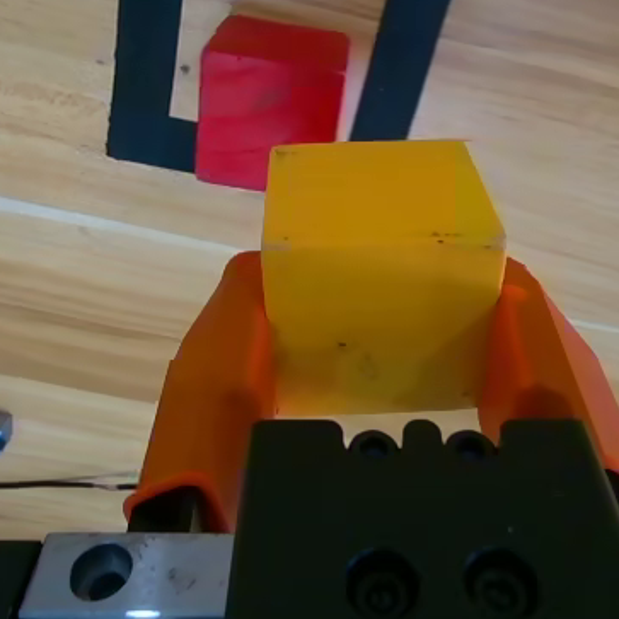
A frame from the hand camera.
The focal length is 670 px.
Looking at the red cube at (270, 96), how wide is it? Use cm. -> 3.8
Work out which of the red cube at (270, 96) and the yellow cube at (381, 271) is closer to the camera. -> yellow cube
